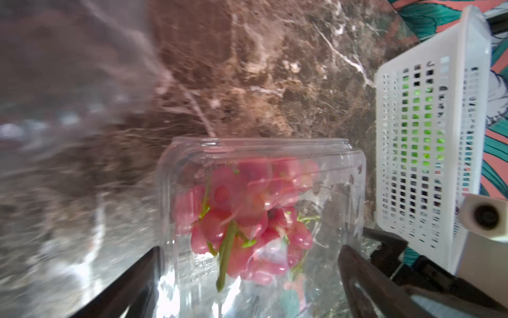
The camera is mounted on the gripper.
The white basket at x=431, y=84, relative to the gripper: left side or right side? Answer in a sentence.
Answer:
To grasp the white basket at x=431, y=84, the jaws have to slide right.
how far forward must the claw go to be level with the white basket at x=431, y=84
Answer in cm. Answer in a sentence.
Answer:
The fingertips would draw even with the white basket at x=431, y=84 after a forward move of 18.7 cm.
